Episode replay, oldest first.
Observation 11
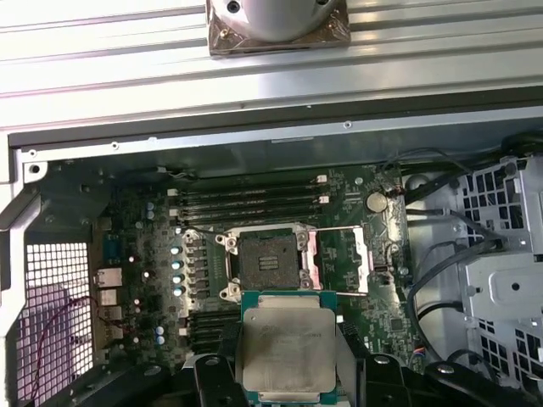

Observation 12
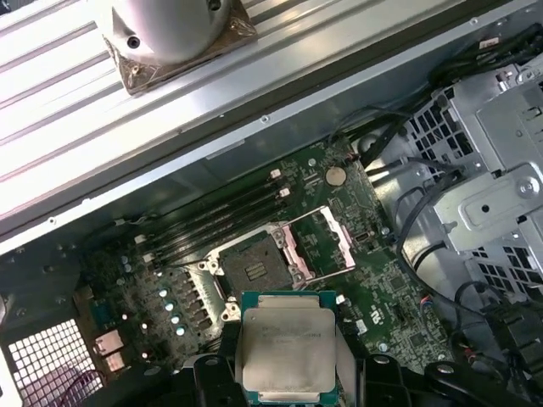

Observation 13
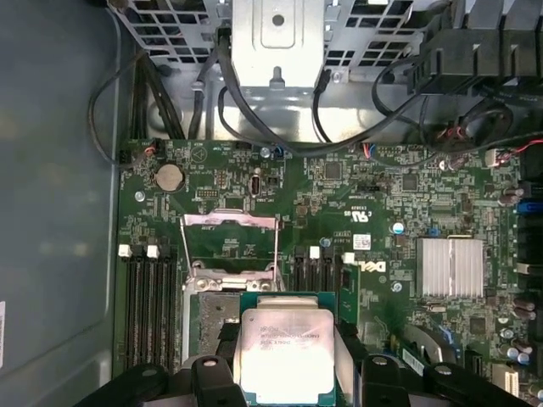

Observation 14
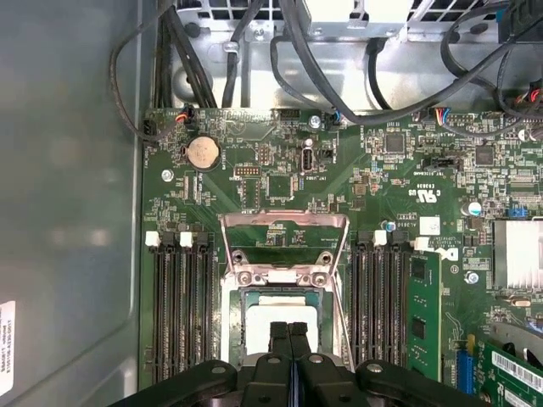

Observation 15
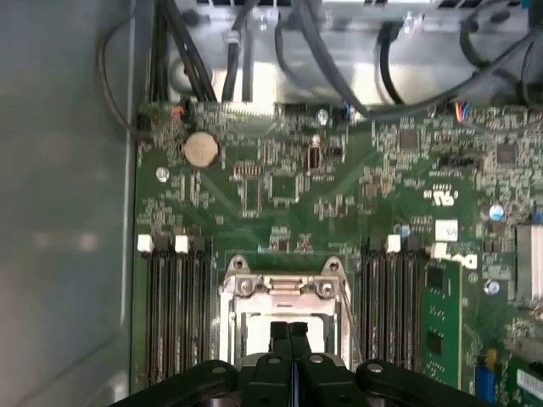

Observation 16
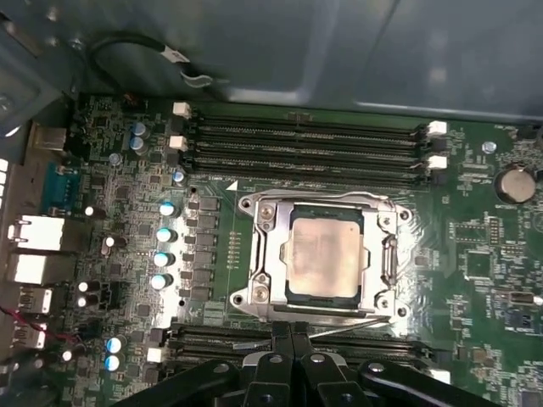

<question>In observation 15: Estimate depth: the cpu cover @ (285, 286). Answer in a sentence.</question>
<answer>It's 19.1 cm away.</answer>
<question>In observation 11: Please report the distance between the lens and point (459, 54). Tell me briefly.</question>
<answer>Looks like 37.1 cm.</answer>
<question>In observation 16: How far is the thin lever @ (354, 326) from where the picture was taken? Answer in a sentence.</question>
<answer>The camera is 18.9 cm from the thin lever @ (354, 326).</answer>
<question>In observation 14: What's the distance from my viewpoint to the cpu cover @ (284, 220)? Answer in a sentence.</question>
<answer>The cpu cover @ (284, 220) sits about 21.2 cm away.</answer>
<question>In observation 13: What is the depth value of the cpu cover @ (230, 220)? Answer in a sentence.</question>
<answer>The cpu cover @ (230, 220) sits about 25.3 cm away.</answer>
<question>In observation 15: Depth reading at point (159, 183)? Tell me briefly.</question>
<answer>20.0 cm, roughly.</answer>
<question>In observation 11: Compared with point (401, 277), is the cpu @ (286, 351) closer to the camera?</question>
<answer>yes</answer>
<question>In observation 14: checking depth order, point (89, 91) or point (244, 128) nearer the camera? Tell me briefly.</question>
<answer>point (89, 91)</answer>
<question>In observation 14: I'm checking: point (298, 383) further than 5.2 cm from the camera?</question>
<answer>yes</answer>
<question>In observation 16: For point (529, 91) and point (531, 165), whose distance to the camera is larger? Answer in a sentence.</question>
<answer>Point (531, 165) is farther.</answer>
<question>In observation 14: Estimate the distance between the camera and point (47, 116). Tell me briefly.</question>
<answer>Around 12.4 cm.</answer>
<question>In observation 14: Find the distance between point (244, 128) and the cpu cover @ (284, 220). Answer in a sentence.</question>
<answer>I get 6.5 cm.</answer>
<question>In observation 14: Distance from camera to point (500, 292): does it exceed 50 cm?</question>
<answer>no</answer>
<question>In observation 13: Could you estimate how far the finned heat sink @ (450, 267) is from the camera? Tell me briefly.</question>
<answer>24.0 cm from the camera.</answer>
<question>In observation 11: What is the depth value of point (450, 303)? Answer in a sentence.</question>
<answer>It's about 33.7 cm away.</answer>
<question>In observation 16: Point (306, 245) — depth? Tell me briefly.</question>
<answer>18.9 cm.</answer>
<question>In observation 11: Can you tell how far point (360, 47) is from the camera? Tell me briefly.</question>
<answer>Somewhere near 37.8 cm.</answer>
